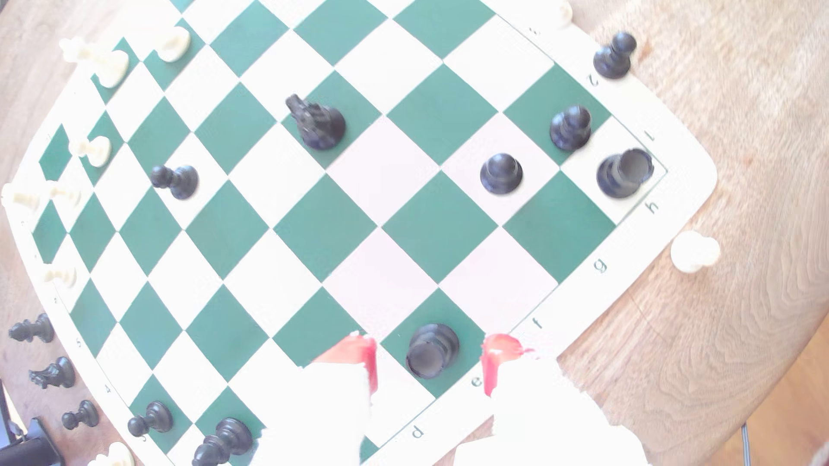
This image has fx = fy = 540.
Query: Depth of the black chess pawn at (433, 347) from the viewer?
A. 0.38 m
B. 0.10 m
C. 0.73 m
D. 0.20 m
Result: D
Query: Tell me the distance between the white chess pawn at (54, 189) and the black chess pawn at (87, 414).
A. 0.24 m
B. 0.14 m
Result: B
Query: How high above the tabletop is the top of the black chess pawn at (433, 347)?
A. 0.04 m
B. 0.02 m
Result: A
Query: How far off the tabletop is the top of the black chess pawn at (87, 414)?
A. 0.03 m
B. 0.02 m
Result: A
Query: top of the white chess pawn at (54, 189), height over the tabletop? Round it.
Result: 0.02 m
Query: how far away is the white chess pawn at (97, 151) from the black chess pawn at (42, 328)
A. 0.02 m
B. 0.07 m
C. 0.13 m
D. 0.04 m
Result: C
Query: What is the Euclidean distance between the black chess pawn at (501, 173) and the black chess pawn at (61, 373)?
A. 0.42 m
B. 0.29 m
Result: B
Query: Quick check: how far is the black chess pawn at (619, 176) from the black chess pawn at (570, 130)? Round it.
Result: 0.03 m
